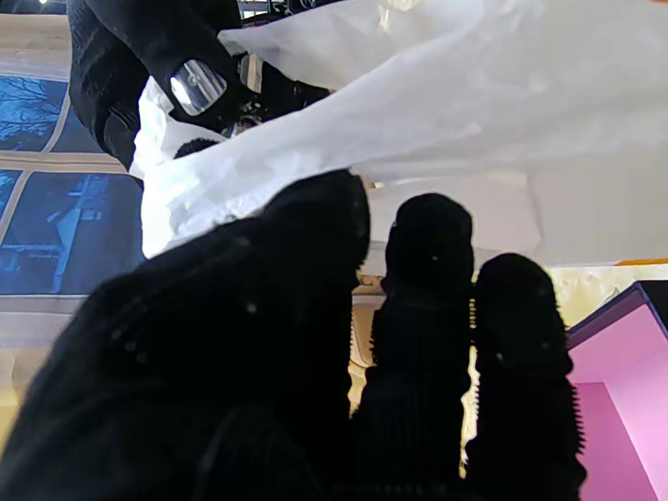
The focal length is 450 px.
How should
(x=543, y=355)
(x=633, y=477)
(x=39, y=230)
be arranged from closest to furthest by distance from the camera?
(x=543, y=355), (x=633, y=477), (x=39, y=230)

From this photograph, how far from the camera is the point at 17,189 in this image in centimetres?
62.4

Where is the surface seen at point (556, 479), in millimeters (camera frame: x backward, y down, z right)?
(-101, 48, 46)

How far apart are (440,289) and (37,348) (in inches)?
20.38

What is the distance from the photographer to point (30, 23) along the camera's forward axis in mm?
978

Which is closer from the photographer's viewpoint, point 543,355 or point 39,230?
point 543,355

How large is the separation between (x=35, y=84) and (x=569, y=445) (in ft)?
3.414

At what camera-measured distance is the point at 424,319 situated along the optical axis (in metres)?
0.114

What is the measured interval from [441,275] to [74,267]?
0.573 m

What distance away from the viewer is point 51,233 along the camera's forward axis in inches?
22.94

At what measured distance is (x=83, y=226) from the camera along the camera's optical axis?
60.5 centimetres

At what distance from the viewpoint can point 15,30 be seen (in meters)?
0.940

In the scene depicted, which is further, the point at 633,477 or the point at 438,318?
the point at 633,477

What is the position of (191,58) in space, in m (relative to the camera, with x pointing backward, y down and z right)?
(-0.147, -0.065, -0.049)

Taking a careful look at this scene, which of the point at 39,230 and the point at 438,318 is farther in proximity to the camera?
the point at 39,230

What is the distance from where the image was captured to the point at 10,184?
629mm

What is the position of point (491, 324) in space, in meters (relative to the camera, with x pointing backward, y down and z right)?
(-0.117, 0.018, 0.038)

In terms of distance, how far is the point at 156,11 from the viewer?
14.6 centimetres

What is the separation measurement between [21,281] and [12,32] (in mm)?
759

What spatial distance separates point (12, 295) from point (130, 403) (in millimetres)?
587

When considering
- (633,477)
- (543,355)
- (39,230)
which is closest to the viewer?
(543,355)

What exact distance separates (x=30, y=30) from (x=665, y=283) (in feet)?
4.108

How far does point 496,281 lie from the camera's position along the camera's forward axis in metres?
0.120
